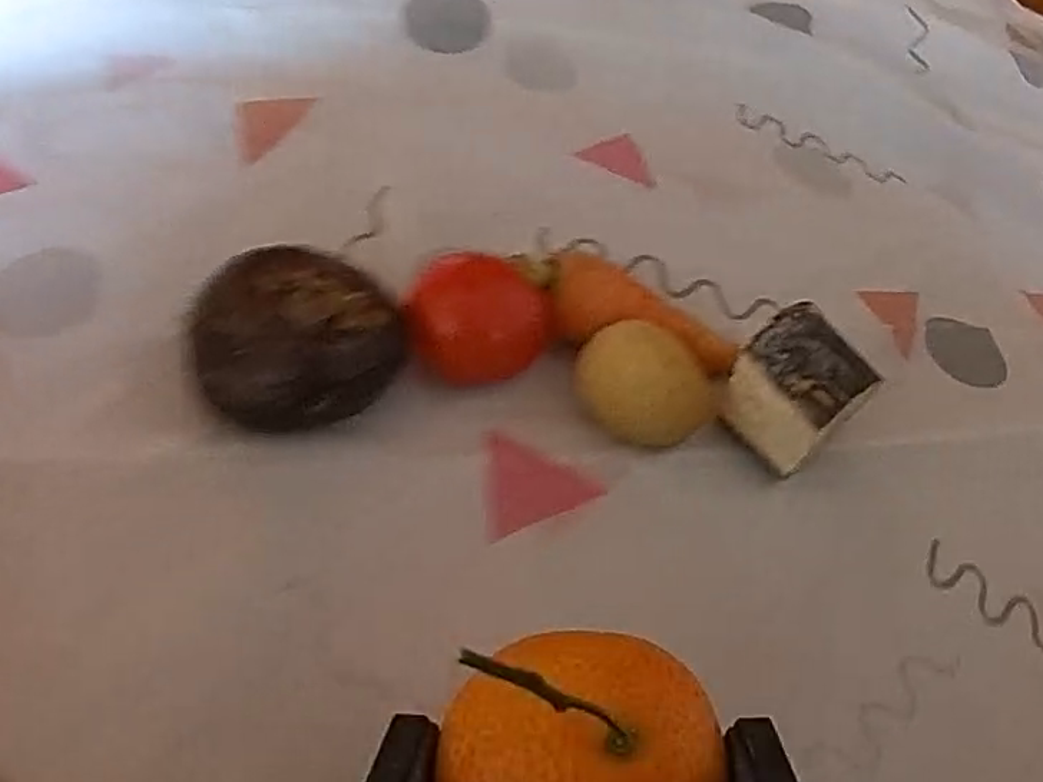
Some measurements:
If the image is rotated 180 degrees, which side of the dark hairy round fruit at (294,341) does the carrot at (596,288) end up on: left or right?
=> left
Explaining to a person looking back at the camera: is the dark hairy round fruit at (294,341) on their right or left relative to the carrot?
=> right
